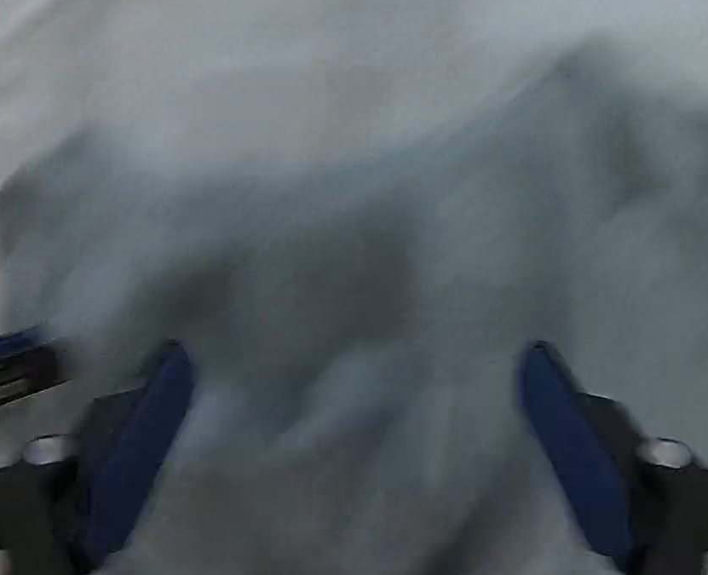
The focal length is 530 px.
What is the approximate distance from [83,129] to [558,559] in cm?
37.2

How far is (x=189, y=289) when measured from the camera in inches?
10.82

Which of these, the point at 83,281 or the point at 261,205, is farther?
the point at 83,281

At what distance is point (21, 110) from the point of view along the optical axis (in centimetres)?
33.0

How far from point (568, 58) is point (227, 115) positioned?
0.173 metres

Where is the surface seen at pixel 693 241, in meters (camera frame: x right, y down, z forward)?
(0.144, -0.015, 0.190)

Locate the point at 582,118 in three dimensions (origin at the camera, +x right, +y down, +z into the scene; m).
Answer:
(0.098, -0.070, 0.202)

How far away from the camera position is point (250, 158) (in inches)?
9.98

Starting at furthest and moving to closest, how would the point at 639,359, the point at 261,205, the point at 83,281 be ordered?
1. the point at 83,281
2. the point at 261,205
3. the point at 639,359

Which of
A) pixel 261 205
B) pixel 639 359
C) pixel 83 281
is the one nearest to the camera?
pixel 639 359

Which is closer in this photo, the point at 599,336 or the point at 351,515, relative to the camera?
the point at 599,336

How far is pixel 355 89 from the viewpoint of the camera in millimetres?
232

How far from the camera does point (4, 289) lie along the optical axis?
0.345 metres

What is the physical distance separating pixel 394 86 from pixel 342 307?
0.344 feet

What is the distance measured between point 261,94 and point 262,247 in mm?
78

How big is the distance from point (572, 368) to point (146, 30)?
307 mm

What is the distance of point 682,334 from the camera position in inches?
7.72

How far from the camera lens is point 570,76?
0.203 metres

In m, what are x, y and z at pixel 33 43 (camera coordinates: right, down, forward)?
(-0.254, -0.182, 0.325)

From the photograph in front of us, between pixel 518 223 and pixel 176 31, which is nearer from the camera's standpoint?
pixel 518 223

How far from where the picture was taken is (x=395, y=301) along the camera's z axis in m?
0.238

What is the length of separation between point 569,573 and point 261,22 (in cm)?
33.0

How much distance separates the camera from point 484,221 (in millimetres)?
221
